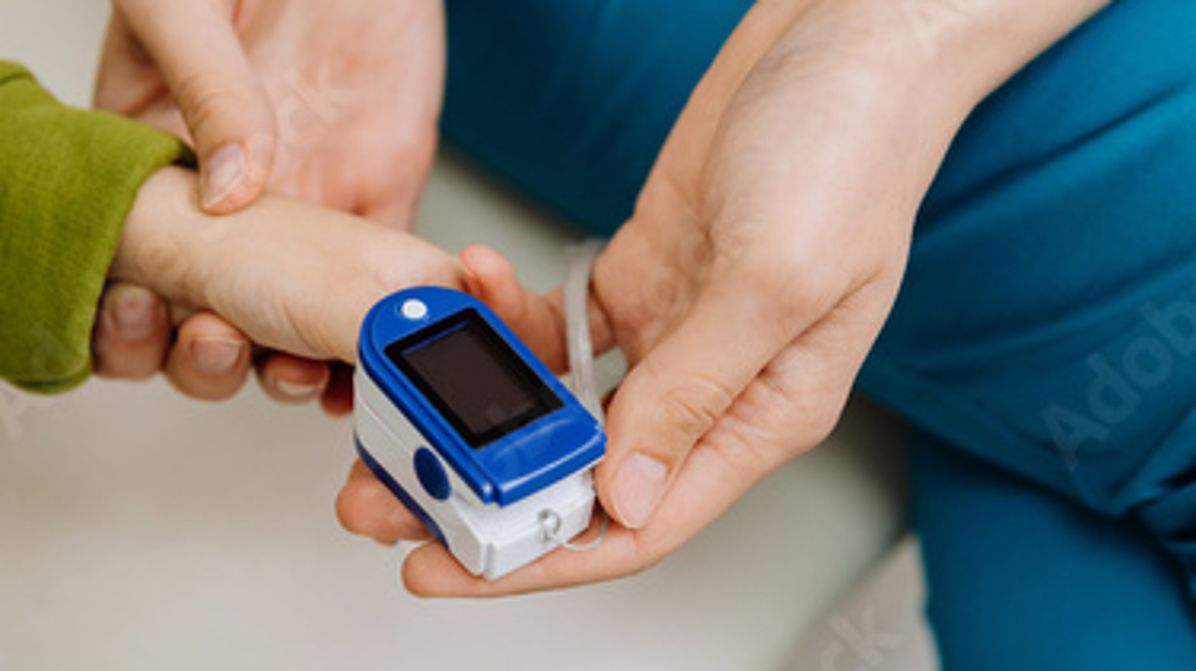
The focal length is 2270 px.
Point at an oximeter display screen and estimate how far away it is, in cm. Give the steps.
Pixel: (475, 380)
Endpoints: (408, 338), (539, 418)
Size in the image = √((539 - 408)² + (418 - 338)²) = 153 px
Physical size ≈ 2.8 cm
Depth = focal length · physical size / size in the image = 2270 · 2.8 / 153 = 41.5 cm
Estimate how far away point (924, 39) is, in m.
0.448
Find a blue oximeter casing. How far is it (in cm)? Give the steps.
Pixel: (472, 430)
Endpoints: (380, 303), (555, 548)
Size in the image = √((555 - 380)² + (548 - 303)²) = 301 px
Physical size ≈ 5.4 cm
Depth = focal length · physical size / size in the image = 2270 · 5.4 / 301 = 40.7 cm
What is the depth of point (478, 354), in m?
0.415
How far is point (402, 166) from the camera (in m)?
0.529
